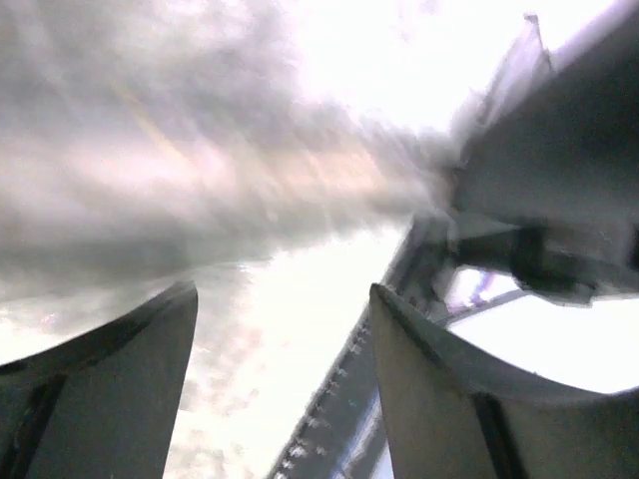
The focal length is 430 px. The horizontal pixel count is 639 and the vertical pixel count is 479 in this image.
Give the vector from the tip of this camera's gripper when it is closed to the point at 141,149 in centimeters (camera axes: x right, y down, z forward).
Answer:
(-6.5, -5.8, 3.6)

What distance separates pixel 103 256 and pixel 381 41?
0.231m

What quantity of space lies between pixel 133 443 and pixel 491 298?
476 millimetres

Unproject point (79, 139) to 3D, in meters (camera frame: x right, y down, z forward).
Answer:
(-0.095, -0.040, 0.166)

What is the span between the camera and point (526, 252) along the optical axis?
1.118ft

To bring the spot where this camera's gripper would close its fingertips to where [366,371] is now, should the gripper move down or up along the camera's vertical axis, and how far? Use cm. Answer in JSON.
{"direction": "down", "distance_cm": 8.6}

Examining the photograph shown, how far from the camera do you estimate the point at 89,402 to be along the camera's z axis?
0.236 feet

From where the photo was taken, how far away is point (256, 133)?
0.753 feet

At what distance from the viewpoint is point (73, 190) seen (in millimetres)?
166

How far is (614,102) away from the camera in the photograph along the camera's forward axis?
0.241ft

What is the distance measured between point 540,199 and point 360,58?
0.774ft

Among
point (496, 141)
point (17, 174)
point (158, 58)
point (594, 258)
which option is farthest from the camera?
point (594, 258)

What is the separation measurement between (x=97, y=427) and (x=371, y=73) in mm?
275

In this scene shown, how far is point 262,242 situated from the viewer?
244mm

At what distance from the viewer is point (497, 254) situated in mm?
365

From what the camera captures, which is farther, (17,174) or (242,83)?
(242,83)

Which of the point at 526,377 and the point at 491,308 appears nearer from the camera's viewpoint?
the point at 526,377

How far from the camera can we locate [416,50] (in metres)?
0.332

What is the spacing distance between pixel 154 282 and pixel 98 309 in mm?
27

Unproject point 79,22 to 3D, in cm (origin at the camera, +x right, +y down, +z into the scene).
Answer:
(-9.2, -8.3, 16.0)

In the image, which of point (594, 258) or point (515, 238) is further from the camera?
point (515, 238)

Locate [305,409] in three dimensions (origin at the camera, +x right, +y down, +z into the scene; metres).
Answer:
(-0.010, 0.117, 0.295)

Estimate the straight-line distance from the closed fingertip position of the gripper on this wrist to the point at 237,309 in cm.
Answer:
9.7

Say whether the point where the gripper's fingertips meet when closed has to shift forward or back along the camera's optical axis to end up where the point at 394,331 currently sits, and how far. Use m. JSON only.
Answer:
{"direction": "back", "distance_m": 0.040}

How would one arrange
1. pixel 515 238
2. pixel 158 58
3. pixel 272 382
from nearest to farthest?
pixel 158 58 < pixel 272 382 < pixel 515 238

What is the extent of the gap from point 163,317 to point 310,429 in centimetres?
22.5

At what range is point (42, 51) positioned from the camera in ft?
0.499
